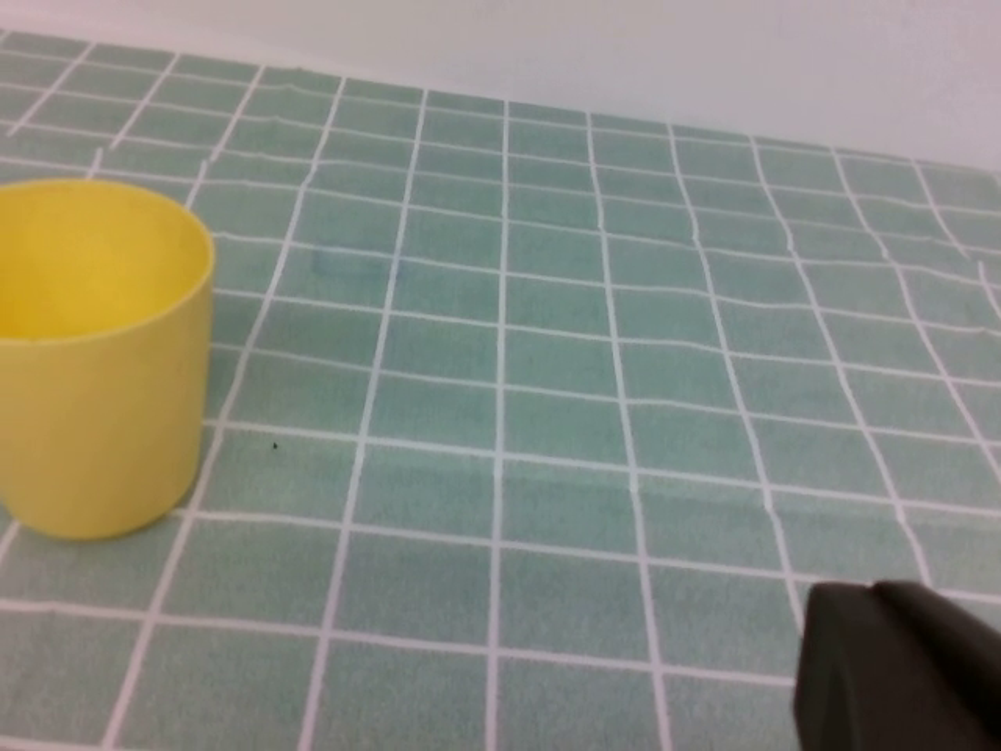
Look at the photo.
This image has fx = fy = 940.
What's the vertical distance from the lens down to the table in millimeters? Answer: 239
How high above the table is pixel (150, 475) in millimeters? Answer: 27
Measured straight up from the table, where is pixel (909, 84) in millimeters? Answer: 44
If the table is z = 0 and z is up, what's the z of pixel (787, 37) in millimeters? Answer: 59
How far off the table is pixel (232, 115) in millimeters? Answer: 0
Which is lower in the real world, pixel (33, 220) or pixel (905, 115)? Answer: pixel (905, 115)
